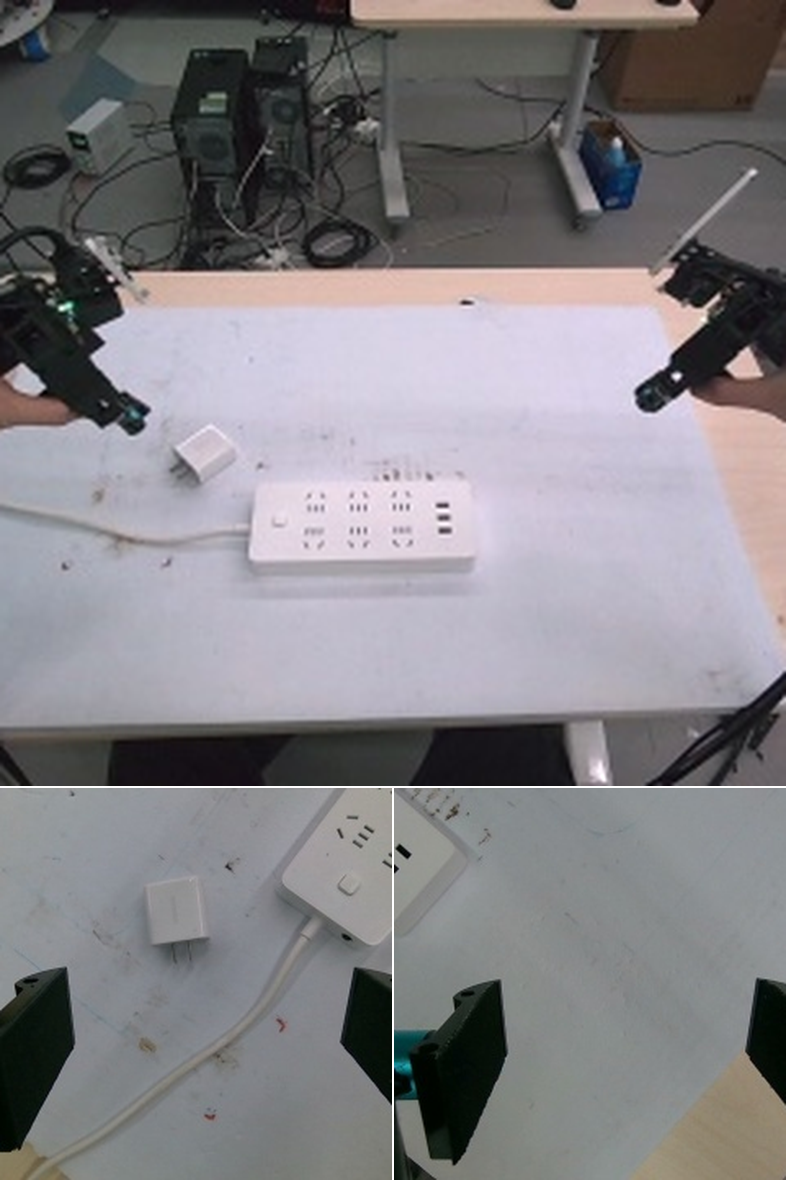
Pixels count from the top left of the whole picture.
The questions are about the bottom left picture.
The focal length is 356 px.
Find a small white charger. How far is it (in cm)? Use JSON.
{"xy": [178, 911], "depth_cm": 27.5}
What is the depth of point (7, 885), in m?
0.323
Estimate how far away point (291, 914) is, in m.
0.287
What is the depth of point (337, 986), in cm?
28.3
